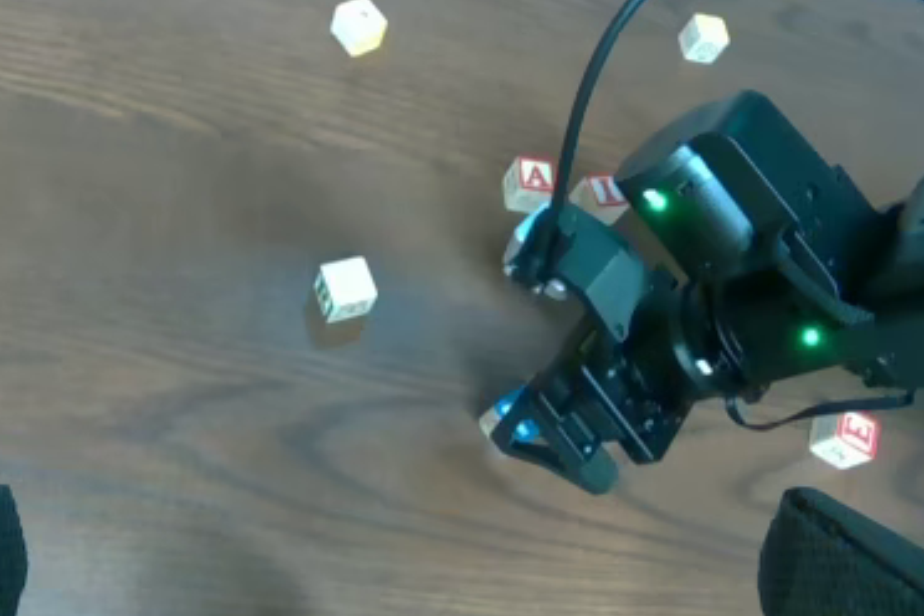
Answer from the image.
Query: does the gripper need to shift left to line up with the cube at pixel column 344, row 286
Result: Yes.
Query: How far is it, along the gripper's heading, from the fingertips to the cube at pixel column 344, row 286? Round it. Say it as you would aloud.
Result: Thirty-eight centimetres.
